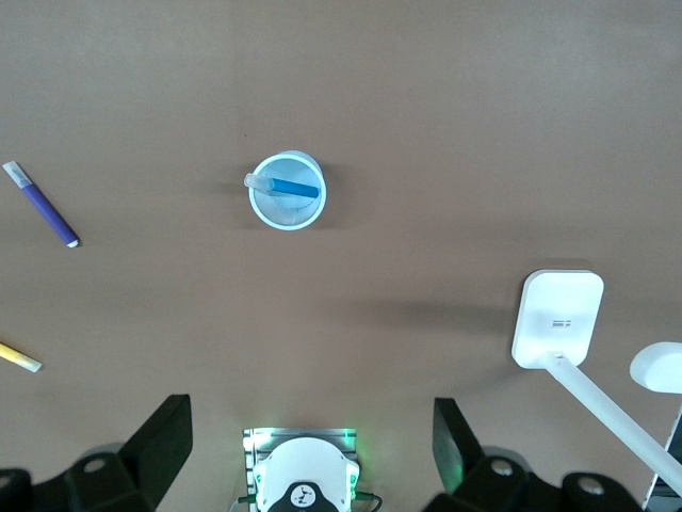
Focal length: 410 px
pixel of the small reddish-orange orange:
Can't see any small reddish-orange orange
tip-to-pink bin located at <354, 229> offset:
Can't see any pink bin
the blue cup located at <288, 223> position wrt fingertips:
55 millimeters to the left, 61 millimeters up and 362 millimeters forward
